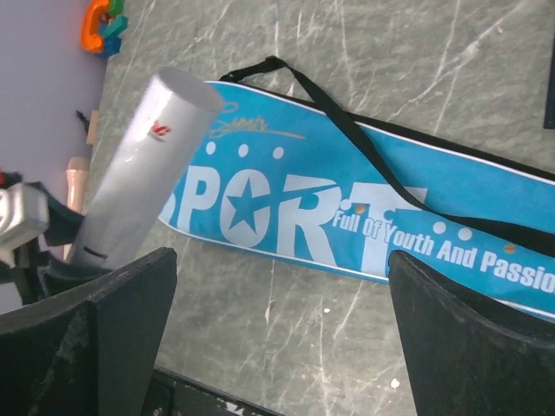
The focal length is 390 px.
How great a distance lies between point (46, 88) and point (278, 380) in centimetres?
73.2

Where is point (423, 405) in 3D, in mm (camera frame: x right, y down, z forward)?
(41, 55, 105)

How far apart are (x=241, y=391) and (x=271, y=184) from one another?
275 mm

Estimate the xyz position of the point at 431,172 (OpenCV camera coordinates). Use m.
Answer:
(0.156, -0.035, 0.383)

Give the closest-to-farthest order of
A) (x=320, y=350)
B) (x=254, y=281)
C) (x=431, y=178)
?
(x=431, y=178) → (x=320, y=350) → (x=254, y=281)

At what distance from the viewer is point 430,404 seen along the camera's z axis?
0.326 ft

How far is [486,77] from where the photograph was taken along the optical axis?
389mm

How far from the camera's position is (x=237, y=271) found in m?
0.544

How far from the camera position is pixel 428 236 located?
36.7 centimetres

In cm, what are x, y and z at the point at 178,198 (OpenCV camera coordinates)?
(-15.2, -1.4, 60.0)

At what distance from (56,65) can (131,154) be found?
24.52 inches

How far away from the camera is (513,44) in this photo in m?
0.378

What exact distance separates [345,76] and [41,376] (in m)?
0.480

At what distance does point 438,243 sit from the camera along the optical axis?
14.15 inches

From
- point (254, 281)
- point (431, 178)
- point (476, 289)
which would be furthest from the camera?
point (254, 281)

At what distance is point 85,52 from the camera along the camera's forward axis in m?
0.865

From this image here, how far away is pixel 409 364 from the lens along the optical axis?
118 millimetres

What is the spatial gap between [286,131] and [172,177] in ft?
0.608

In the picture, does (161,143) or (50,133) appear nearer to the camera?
(161,143)

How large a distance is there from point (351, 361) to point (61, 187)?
70.3cm

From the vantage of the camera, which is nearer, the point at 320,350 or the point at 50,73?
the point at 320,350

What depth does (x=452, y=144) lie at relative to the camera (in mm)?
382

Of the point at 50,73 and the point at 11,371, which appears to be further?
the point at 50,73
